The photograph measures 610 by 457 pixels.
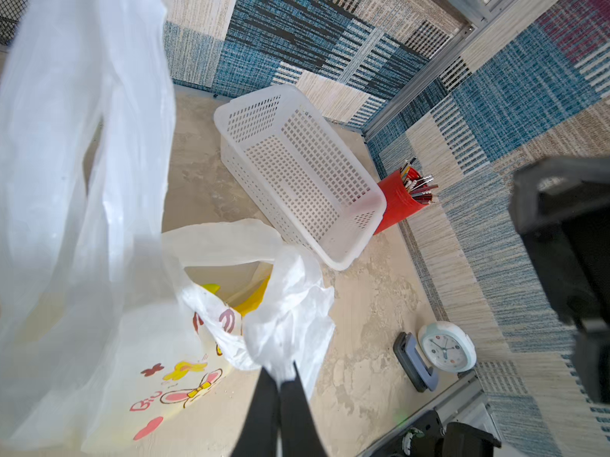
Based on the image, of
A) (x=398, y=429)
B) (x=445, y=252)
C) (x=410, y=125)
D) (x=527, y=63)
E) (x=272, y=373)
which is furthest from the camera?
(x=410, y=125)

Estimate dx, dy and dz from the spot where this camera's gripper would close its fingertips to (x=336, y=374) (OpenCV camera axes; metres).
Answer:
(0.065, 0.206, 0.393)

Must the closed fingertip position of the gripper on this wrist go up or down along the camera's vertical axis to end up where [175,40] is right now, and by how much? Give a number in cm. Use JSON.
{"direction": "up", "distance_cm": 40.0}

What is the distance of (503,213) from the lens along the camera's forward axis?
66.5 centimetres

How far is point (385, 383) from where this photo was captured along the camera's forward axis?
1.796 ft

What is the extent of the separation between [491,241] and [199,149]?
73.2cm

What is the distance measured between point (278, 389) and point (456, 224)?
0.802 m

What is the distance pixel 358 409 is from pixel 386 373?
10.4 centimetres

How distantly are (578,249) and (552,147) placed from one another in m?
0.578

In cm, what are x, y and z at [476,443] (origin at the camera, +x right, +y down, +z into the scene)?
(25.2, 30.0, 41.3)

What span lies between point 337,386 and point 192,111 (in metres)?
0.598

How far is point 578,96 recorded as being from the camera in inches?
21.82

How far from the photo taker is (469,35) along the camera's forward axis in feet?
2.222

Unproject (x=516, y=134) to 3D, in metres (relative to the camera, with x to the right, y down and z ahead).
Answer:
(0.486, -0.205, 0.634)

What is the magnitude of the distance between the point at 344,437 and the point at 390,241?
46.1cm

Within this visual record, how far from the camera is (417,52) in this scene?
70.9cm

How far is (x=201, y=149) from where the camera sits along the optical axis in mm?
510

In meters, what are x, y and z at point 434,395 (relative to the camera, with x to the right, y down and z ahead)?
(0.292, 0.357, 0.621)

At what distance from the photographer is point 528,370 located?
652mm

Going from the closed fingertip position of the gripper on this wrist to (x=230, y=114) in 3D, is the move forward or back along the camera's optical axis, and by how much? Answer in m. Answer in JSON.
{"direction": "forward", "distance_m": 0.366}

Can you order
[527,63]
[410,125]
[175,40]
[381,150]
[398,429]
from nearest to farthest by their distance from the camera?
1. [175,40]
2. [398,429]
3. [527,63]
4. [410,125]
5. [381,150]

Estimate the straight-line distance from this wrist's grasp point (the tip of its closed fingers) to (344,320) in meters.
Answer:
0.480

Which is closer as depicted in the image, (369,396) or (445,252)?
(369,396)

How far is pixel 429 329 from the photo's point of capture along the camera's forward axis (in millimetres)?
631

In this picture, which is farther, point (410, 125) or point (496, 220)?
point (410, 125)

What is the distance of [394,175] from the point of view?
61.0cm

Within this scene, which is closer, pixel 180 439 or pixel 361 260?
pixel 180 439
